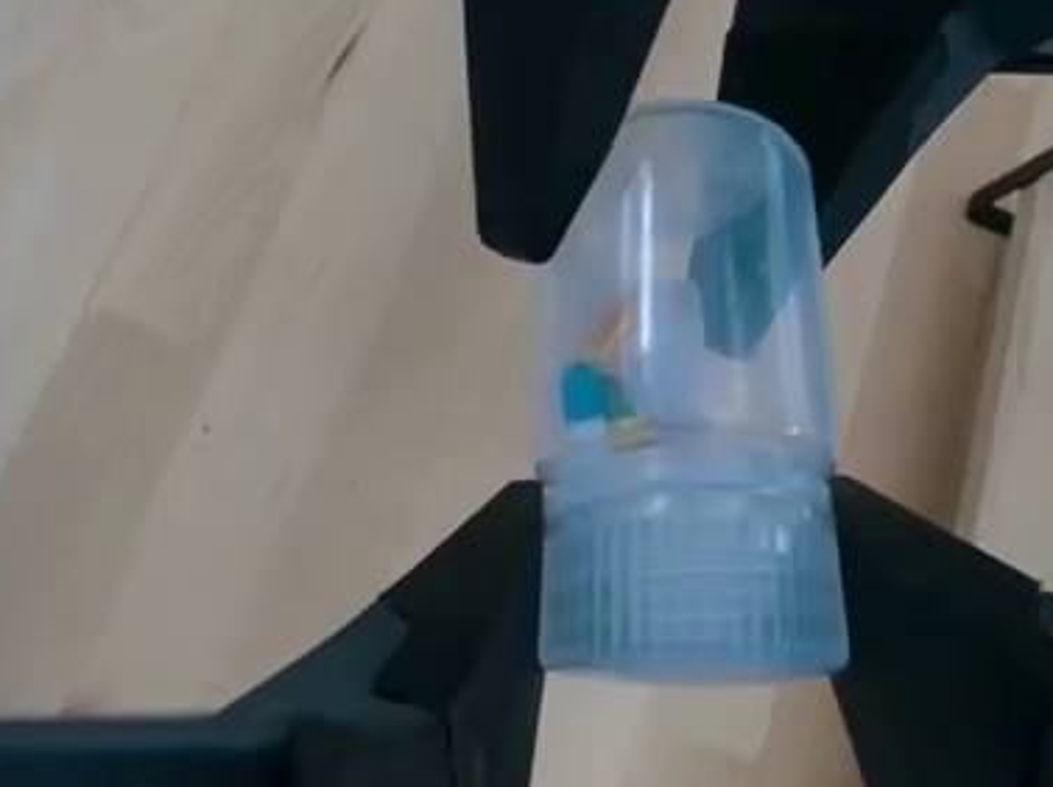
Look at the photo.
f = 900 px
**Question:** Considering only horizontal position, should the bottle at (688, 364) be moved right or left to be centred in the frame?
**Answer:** Left

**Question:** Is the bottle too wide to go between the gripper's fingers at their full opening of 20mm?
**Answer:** Yes

